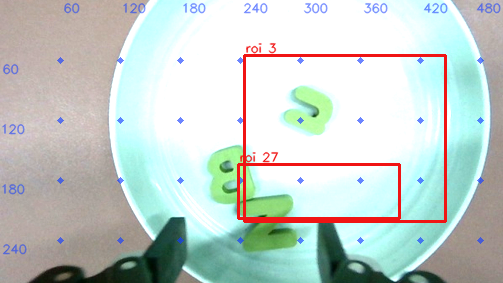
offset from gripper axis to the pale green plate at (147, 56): Left 6 cm; up 9 cm
